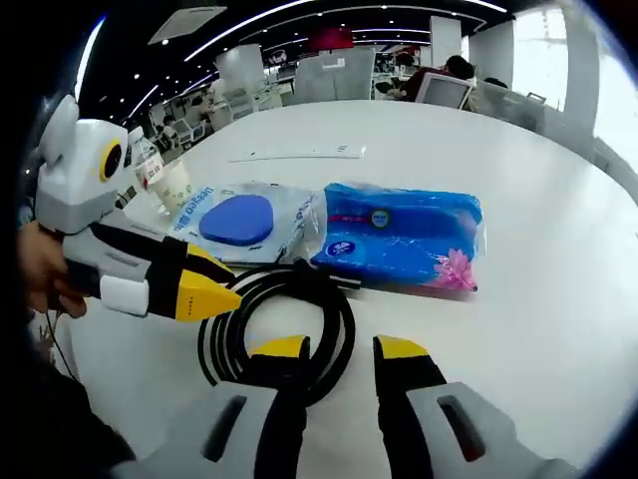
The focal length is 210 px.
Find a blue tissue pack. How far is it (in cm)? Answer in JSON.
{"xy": [404, 244], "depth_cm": 17.2}
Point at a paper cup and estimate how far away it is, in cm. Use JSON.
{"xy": [171, 187], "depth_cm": 23.5}
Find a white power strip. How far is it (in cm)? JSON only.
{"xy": [294, 153], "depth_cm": 37.8}
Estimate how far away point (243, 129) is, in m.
0.643
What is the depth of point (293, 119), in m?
0.607
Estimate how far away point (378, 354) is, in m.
0.090
